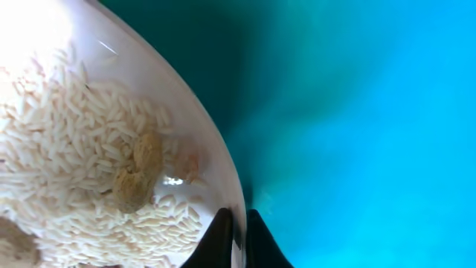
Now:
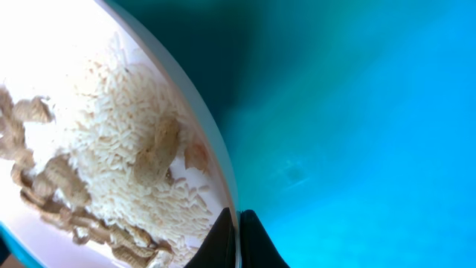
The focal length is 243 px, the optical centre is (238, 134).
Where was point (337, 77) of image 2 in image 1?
[306, 106]
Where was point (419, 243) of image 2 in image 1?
out of view
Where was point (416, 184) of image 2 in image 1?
[404, 225]
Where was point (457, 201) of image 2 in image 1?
[450, 239]
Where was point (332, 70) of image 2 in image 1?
[300, 96]
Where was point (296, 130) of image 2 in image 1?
[259, 173]
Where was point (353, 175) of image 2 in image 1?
[333, 221]
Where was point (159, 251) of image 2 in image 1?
out of view
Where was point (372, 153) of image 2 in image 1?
[354, 194]
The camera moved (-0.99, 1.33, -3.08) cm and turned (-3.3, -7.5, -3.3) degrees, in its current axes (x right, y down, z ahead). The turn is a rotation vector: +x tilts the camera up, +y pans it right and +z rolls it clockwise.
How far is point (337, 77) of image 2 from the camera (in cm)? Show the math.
Match in image 1: (306, 106)
Lens distortion: small
Without the rotation = (306, 106) rotated by (3.3, 7.5, 3.3) degrees = (345, 95)
Disparity in y = 95 - 77 = 18 px
Pixels from centre = 95 - 134 = -39 px
Depth = (focal length * move down - pixels from centre * move ahead) / disparity = (243 * 1.33 - (-39) * (-3.08)) / 18 = (323.19 - 120.12) / 18 = 203.07 / 18 = 11.3 cm
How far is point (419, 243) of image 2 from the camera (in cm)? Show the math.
Match in image 1: out of view, so can't triangulate
Estimated depth ≈ 15.4 cm
